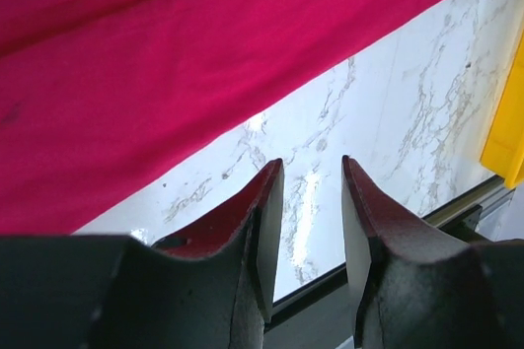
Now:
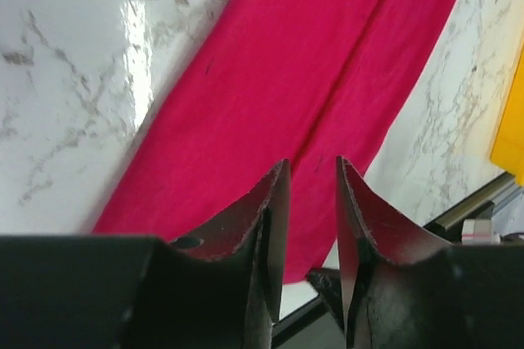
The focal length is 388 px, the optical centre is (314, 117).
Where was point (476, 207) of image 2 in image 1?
[463, 210]
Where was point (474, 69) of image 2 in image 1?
[468, 65]
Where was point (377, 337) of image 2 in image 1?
on the gripper
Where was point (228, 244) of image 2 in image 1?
on the gripper
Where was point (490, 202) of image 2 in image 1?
[478, 206]
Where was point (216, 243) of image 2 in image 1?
on the gripper
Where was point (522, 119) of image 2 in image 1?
[514, 121]
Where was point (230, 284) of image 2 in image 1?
on the gripper
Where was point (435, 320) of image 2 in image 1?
on the gripper
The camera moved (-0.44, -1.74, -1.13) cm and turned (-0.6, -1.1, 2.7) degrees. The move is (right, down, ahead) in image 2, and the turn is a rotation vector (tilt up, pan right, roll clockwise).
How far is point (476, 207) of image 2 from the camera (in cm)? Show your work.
Match in image 1: (463, 210)
Lens distortion: small
Corrected for the turn = (463, 210) rotated by (0.6, 1.1, -2.7) degrees = (475, 199)
Parallax in y = 199 - 207 = -8 px, too small to triangulate
Depth by eye: about 67.0 cm
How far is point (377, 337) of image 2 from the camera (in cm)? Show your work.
Match in image 1: it moves with the camera, so can't triangulate
Depth by eye: about 6.8 cm
